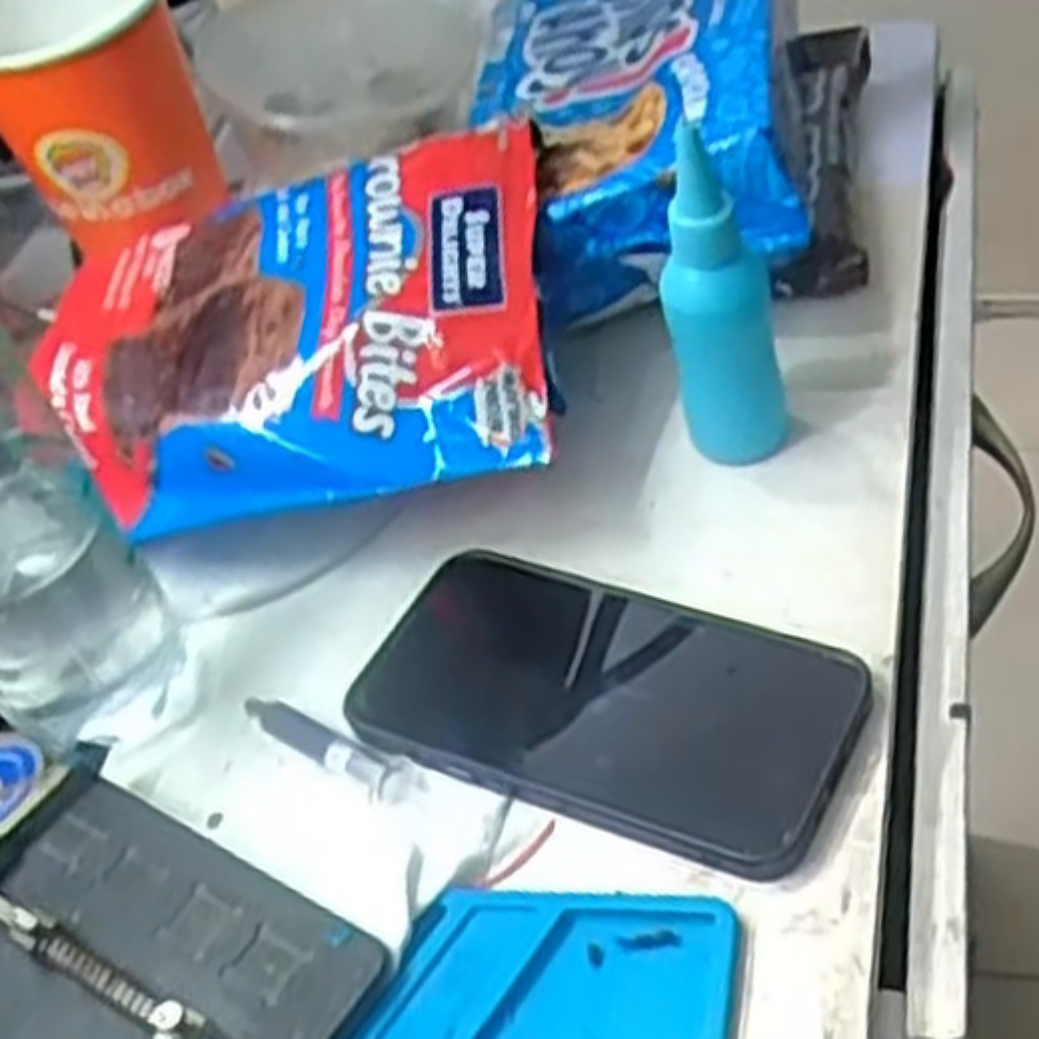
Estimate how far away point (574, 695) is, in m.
0.413
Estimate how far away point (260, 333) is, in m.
0.467
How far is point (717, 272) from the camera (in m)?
0.444
